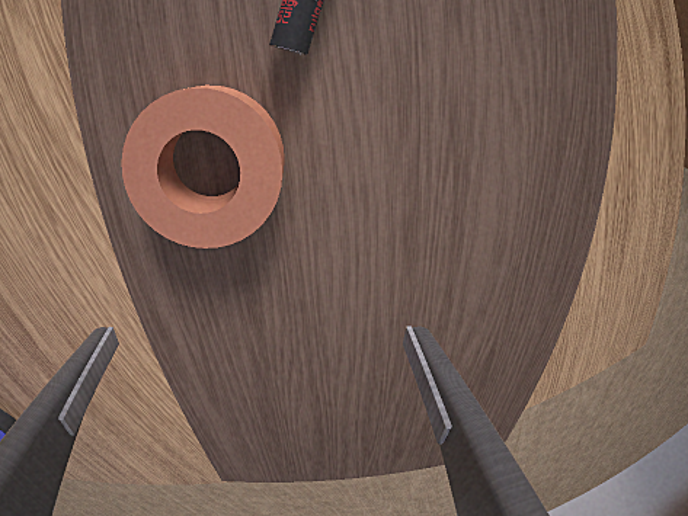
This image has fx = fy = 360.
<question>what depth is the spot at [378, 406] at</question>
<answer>22.4 cm.</answer>
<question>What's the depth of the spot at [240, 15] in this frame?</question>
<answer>10.8 cm.</answer>
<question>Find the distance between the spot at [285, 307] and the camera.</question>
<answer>17.5 cm.</answer>
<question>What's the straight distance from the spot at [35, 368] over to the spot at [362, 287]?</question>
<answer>24.6 cm.</answer>
